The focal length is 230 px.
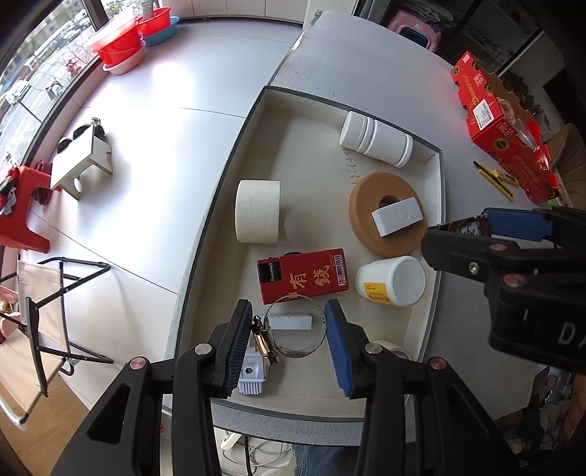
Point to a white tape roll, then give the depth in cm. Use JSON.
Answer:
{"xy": [258, 211], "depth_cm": 14.2}

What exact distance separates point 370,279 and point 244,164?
5.71 inches

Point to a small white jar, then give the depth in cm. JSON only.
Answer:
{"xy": [392, 280], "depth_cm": 12.8}

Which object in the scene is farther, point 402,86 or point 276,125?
point 402,86

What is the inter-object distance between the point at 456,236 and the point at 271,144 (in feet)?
0.59

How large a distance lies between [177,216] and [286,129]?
2.026 ft

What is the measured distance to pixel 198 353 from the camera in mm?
73

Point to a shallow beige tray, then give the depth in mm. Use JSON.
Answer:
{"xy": [312, 153], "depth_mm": 200}

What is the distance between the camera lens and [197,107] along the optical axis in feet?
2.49

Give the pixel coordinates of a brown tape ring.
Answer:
[364, 207]

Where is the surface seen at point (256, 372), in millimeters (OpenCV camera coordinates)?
(-24, 96, 156)

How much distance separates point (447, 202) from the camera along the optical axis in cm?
21.8

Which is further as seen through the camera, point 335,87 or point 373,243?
point 335,87

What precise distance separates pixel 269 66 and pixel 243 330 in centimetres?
118.0

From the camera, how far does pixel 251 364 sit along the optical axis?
0.16 meters

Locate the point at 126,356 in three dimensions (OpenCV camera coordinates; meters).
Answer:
(-0.609, 0.401, 0.616)

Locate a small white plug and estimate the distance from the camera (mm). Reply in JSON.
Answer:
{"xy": [251, 369], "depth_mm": 157}

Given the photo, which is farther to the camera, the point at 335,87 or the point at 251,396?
the point at 335,87

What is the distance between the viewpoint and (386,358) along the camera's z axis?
7.0cm

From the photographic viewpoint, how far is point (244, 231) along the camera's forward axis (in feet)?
0.48

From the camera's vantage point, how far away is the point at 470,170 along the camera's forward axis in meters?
0.23

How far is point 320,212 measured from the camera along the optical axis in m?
0.19

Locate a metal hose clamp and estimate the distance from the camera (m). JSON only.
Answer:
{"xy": [294, 329], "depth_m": 0.157}
